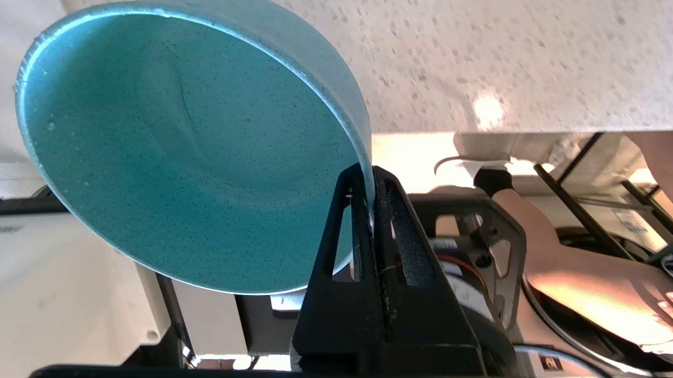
Q: Is the round teal bowl at [191, 154] further back in the scene than pixel [473, 231]? Return a boolean.
A: false
Q: Now determine: pixel [281, 202] or pixel [165, 58], which is farther from the camera?
A: pixel [281, 202]
Q: Let me know the depth of pixel [180, 224].
A: about 6.0 inches
Q: What distance separates pixel [228, 76] from the camera?
A: about 5.6 inches
Q: Need to know if pixel [438, 58] is further from the camera than pixel [503, 270]. Return a boolean.
A: false
